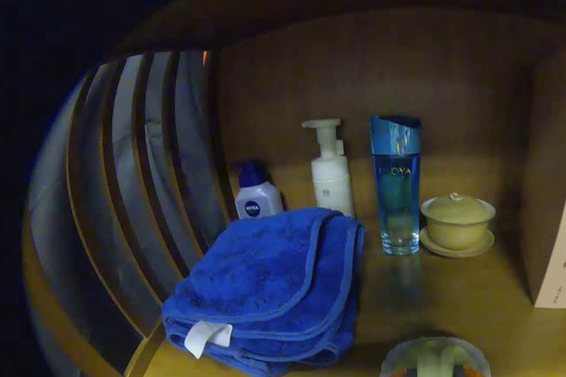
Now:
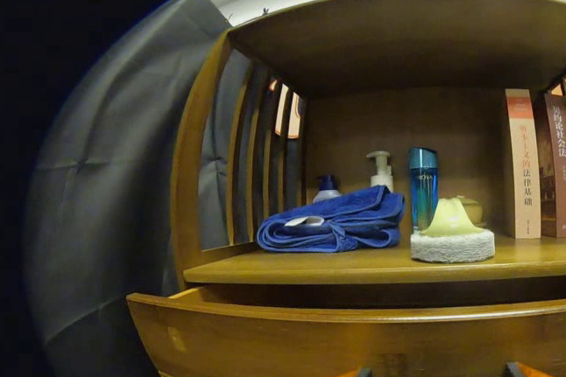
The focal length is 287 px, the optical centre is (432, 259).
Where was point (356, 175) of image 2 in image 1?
[290, 152]
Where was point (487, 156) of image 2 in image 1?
[507, 124]
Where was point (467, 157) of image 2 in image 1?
[473, 124]
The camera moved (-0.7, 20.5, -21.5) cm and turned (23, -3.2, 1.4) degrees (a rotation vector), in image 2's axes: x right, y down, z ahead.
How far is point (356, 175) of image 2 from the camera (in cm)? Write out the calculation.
In image 1: (290, 152)
Lens distortion: too large to triangulate
Depth by eye ≈ 61.2 cm
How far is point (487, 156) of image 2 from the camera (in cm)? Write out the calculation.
In image 1: (507, 124)
Lens distortion: too large to triangulate
Depth by eye ≈ 61.1 cm
